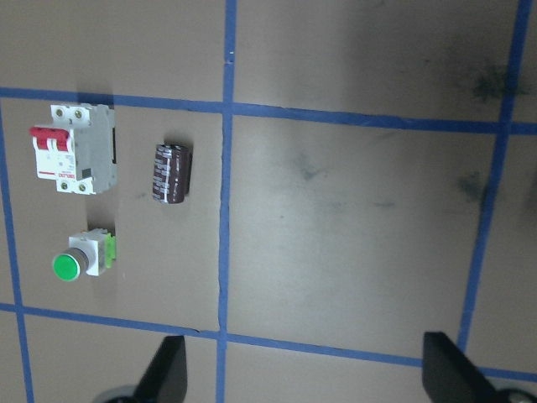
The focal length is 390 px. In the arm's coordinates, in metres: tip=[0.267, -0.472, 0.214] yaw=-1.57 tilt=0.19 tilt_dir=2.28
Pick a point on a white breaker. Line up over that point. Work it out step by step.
White breaker: at (75, 147)
Where the gripper would land: (316, 211)
Offset right in the image ≈ -0.195 m
Offset up in the image ≈ 0.066 m
Image right, in the arm's axes = (cos(yaw), sin(yaw)) = (cos(-1.57), sin(-1.57)) = (0.001, -1.000)
Image up, in the arm's axes = (-sin(yaw), cos(yaw)) = (1.000, 0.001)
Move = offset right * image right + offset up * image up = -0.195 * (0.001, -1.000) + 0.066 * (1.000, 0.001) = (0.066, 0.195) m
Goal = tip + move = (0.267, -0.472) + (0.066, 0.195) = (0.333, -0.277) m
Length of the move = sqrt(0.066^2 + 0.195^2) = 0.206 m
Lined up already (within 0.02 m)? 0.206 >= 0.02, so no
